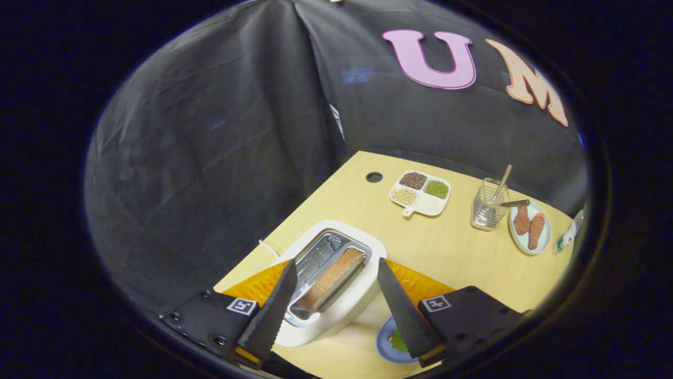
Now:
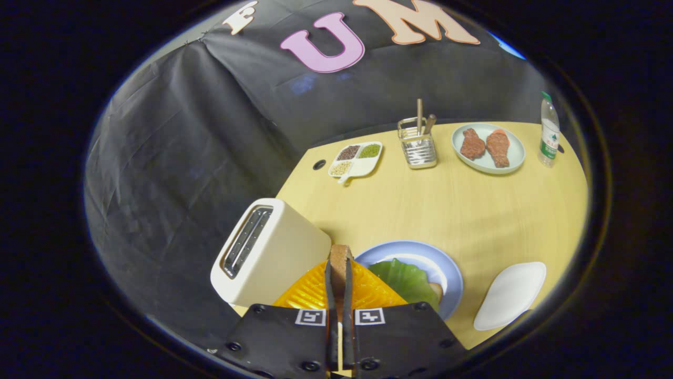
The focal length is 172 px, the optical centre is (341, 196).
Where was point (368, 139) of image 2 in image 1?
[435, 172]
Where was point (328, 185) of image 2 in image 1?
[385, 208]
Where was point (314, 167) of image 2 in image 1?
[367, 178]
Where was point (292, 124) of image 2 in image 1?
[355, 118]
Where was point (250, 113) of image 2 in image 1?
[314, 88]
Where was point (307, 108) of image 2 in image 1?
[382, 109]
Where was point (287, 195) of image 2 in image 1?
[331, 199]
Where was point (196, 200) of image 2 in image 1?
[212, 168]
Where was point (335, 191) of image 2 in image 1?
[392, 219]
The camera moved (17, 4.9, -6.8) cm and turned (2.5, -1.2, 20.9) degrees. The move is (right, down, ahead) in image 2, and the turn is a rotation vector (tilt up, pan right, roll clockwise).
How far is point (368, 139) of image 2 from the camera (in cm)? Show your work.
In image 1: (435, 172)
Lens distortion: too large to triangulate
Estimated depth: about 58.4 cm
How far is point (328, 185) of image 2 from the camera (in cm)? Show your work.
In image 1: (385, 208)
Lens distortion: small
Without the rotation = (385, 208) rotated by (-2.5, 1.2, -20.9) degrees = (392, 198)
Shift in x = 392 - 328 = 64 px
Pixels from centre = 392 - 341 = 51 px
Depth = (focal length * move right - pixels from centre * move ahead) / shift = (172 * 17 - 51 * (-6.8)) / 64 = (2924 - (-346.8)) / 64 = 3270.8 / 64 = 51.1 cm
